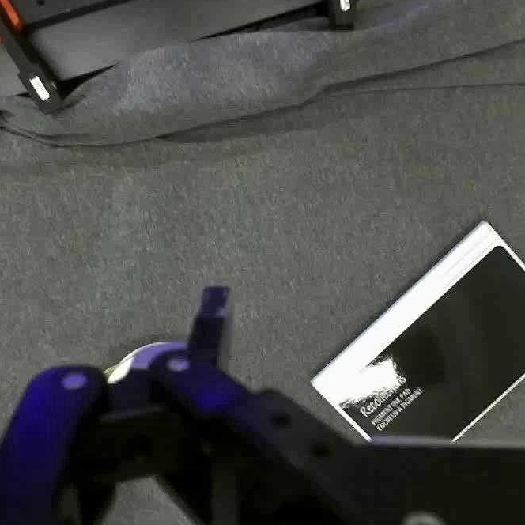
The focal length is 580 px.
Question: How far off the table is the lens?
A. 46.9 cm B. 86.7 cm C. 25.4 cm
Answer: A.

